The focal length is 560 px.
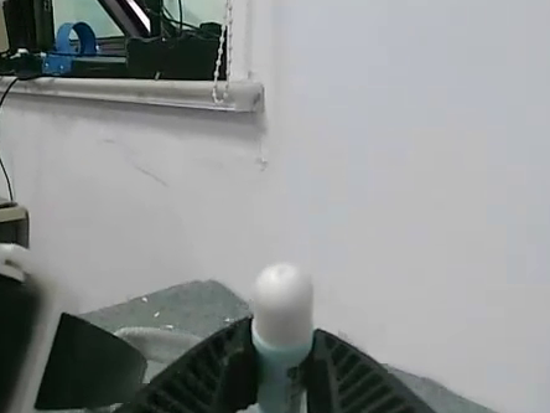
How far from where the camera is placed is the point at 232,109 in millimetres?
638

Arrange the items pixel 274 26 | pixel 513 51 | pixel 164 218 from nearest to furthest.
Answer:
pixel 513 51 < pixel 274 26 < pixel 164 218

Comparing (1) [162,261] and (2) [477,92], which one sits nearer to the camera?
(2) [477,92]

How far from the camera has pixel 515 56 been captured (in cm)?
41.2

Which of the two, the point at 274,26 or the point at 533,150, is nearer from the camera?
the point at 533,150

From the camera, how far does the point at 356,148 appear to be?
1.764 ft

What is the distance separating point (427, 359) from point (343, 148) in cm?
22.4

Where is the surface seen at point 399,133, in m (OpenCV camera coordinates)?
(0.112, -0.066, 0.498)

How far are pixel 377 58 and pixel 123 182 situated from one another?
485 millimetres

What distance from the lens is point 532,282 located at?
17.53 inches

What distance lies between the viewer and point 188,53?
0.73m

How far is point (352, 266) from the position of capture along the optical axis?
582 mm

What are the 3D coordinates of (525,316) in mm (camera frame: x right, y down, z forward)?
(213, 94, 458)

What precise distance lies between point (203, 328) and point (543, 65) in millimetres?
437

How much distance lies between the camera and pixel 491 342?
1.596 ft

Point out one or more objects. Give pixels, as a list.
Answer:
- pen (281,292)

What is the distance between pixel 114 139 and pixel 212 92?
10.22 inches

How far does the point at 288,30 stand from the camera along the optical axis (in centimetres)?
56.9
